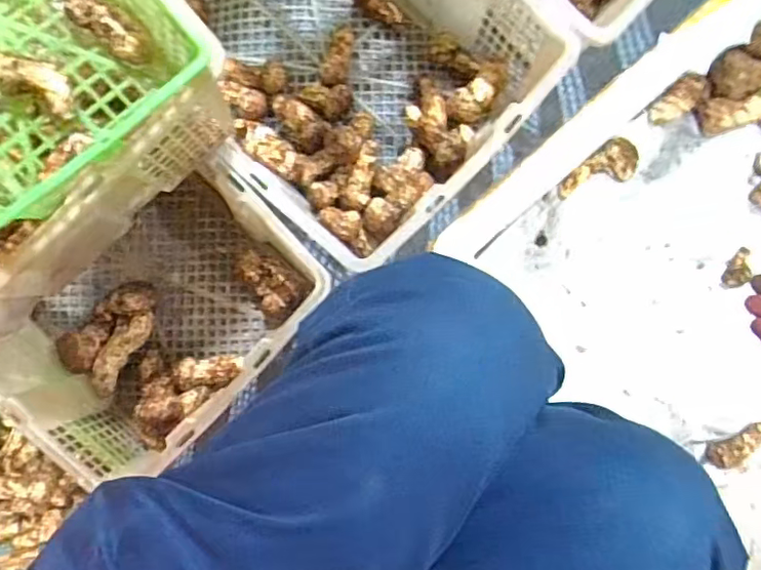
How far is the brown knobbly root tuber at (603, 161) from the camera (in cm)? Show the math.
Opposite edges: (560, 199), (629, 140)
Real span ≈ 10.5 cm
Span in pixels = √((629 - 560)² + (199 - 140)²) = 91 px
Focal length ≈ 590 px
Distance from the camera = focal length · real span / span in pixels = 590 · 10.5 / 91 = 68.1 cm
